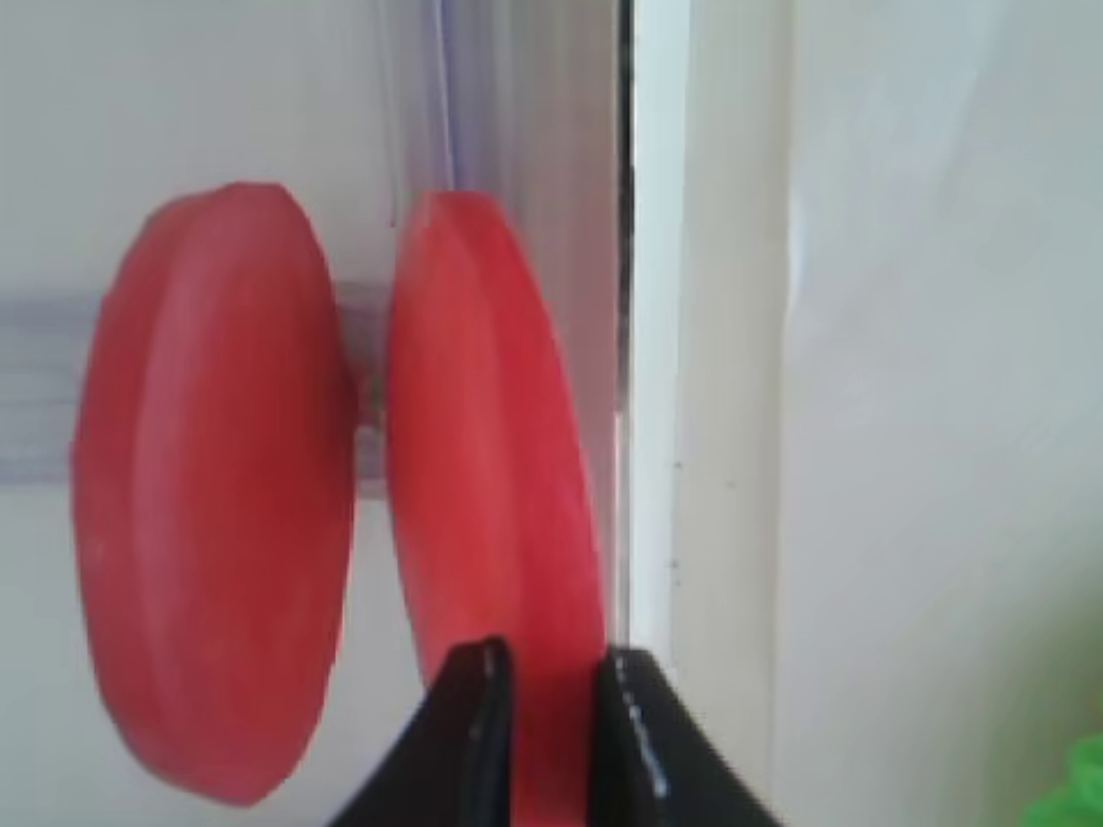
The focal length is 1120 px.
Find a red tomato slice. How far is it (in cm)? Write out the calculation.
Position in the image: (212, 449)
Edge pixels: (213, 191), (213, 795)
Size in the image = 795 - 191 = 604 px
Actual size ≈ 7.1 cm
Depth = focal length · actual size / size in the image = 1120 · 7.1 / 604 = 13.2 cm
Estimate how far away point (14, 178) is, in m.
0.185
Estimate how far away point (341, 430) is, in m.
0.181
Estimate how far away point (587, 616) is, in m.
0.107
